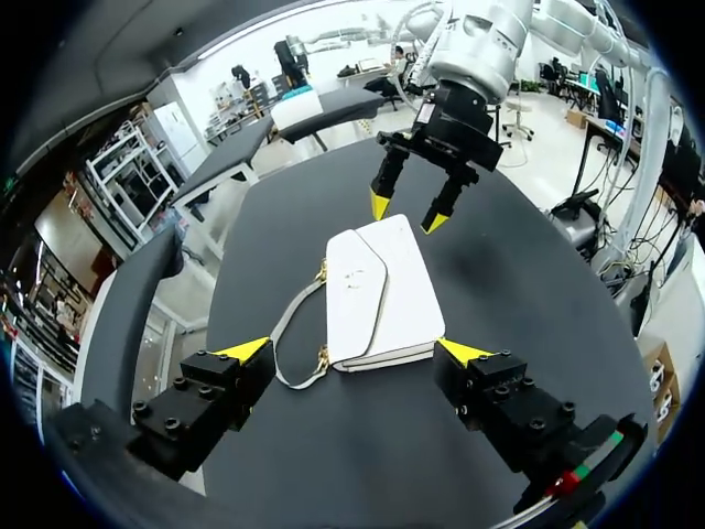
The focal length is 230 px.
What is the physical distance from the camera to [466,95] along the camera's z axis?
0.175 m

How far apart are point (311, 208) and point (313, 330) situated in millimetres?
311

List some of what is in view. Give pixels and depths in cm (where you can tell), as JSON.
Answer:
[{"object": "black tabletop", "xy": [331, 463]}, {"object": "bag", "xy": [381, 292], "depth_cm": 26.6}]

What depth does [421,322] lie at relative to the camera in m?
0.232

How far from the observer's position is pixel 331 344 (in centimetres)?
25.7

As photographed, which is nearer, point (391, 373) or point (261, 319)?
point (391, 373)

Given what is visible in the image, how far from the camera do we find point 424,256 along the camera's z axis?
359 mm

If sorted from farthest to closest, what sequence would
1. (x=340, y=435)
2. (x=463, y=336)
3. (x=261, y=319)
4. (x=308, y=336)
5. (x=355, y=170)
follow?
(x=355, y=170), (x=261, y=319), (x=308, y=336), (x=463, y=336), (x=340, y=435)

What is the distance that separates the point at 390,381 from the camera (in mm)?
255

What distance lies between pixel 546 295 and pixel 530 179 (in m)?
1.893

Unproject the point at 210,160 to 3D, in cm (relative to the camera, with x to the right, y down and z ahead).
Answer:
(-122.7, -88.5, 161.8)

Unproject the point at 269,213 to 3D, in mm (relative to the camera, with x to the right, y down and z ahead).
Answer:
(-224, -132, 595)

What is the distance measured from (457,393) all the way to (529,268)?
1.016ft

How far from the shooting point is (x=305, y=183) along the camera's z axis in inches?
25.22

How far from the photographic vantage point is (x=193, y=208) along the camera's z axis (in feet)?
4.717

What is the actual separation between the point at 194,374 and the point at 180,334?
2081mm

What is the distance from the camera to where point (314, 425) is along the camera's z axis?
23.9 cm

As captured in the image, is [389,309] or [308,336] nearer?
[389,309]
